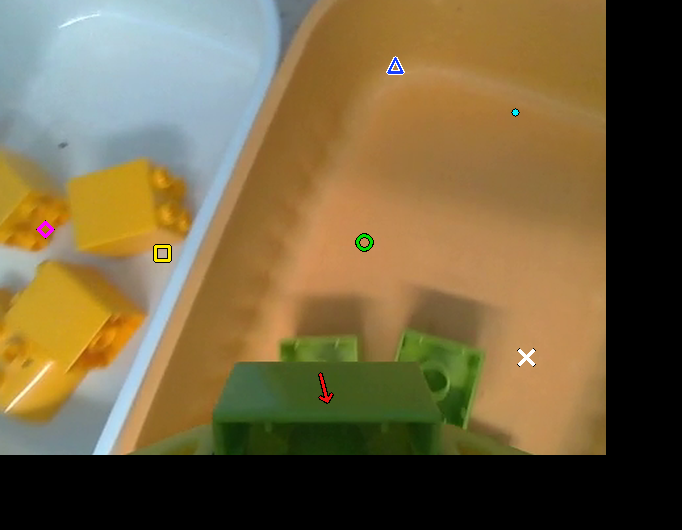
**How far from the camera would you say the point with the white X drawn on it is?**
204 mm

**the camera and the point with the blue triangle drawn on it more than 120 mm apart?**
yes

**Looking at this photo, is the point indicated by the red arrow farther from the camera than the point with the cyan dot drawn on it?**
no

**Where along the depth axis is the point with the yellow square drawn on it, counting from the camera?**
243 mm

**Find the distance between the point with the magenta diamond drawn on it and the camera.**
248 mm

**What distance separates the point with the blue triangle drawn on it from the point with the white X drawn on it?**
134 mm

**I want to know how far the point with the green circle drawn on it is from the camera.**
225 mm

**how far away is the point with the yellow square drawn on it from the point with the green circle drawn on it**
95 mm

